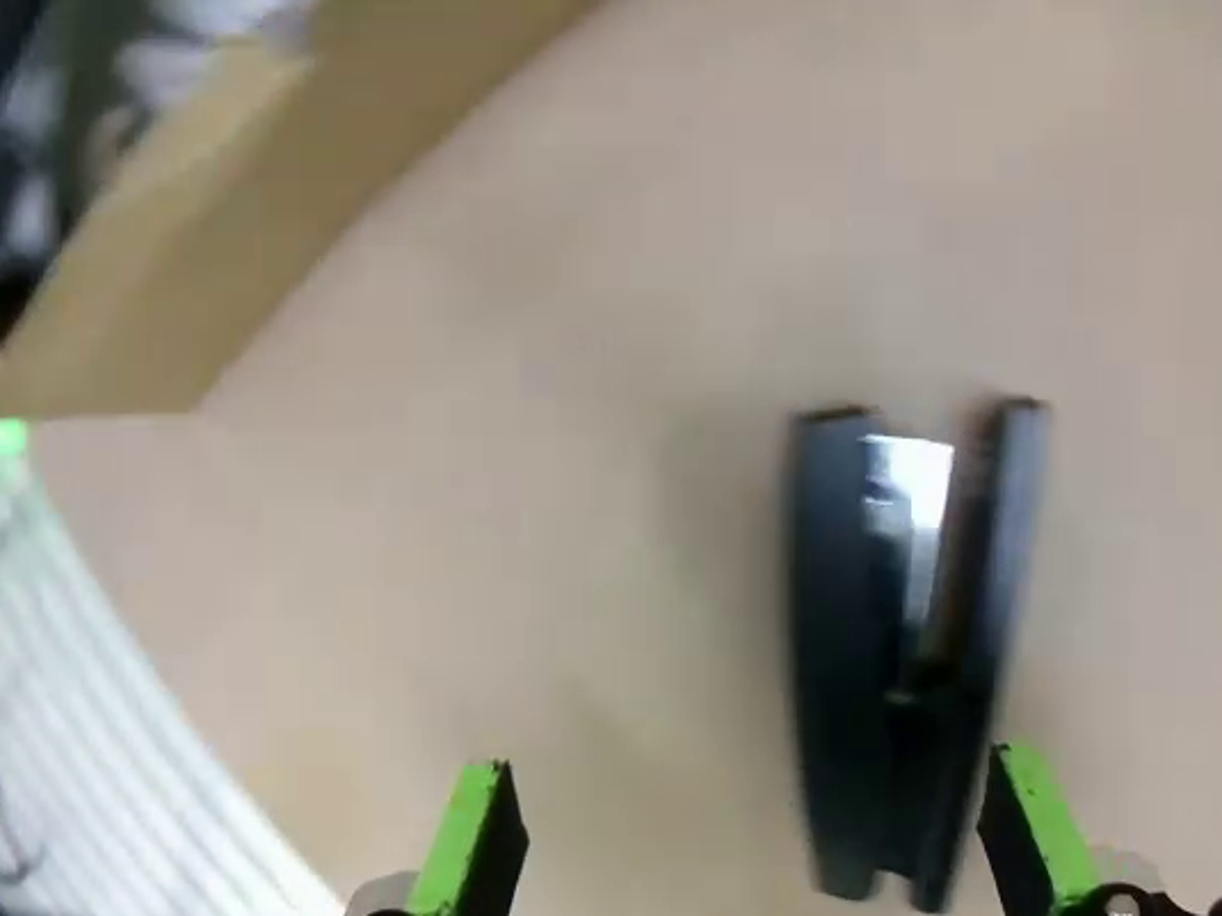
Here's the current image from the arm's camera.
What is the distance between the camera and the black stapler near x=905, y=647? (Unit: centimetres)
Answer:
17.6cm
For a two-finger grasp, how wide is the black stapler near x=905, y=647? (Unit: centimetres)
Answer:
4.7cm
